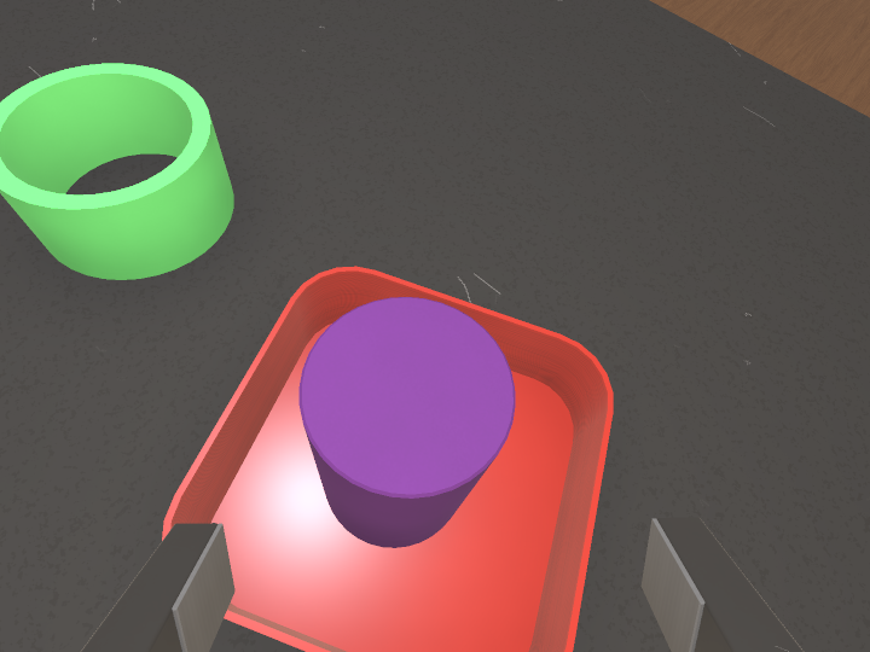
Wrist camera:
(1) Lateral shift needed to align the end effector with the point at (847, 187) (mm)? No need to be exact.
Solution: 264mm right
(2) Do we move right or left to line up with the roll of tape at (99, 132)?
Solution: Left
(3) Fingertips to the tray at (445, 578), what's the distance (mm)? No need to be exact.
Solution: 90mm
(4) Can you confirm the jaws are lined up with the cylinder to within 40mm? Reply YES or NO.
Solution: YES
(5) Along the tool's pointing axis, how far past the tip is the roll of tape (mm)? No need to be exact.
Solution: 193mm
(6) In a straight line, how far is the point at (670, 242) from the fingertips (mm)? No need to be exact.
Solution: 244mm
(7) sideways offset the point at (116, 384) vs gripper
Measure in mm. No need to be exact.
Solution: 134mm left
